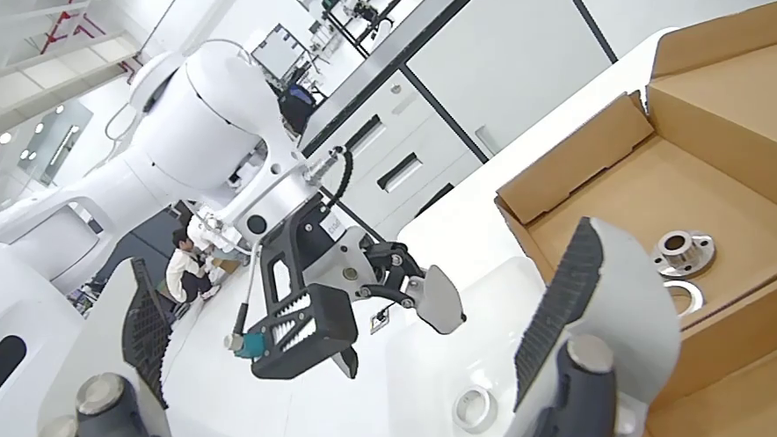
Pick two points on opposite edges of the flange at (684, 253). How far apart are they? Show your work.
True span: about 4.7 cm
Edge pixels: (684, 230), (684, 279)
Apparent span = 279 - 230 = 49 px
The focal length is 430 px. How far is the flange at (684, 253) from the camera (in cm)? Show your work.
Distance = focal length * true span / apparent span = 430 * 4.7 / 49 = 41.2 cm
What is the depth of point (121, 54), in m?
5.817
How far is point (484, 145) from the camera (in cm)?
102.8
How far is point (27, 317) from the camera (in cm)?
36.7
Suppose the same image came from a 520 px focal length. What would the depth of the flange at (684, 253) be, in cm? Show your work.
Distance = focal length * true span / apparent span = 520 * 4.7 / 49 = 49.9 cm
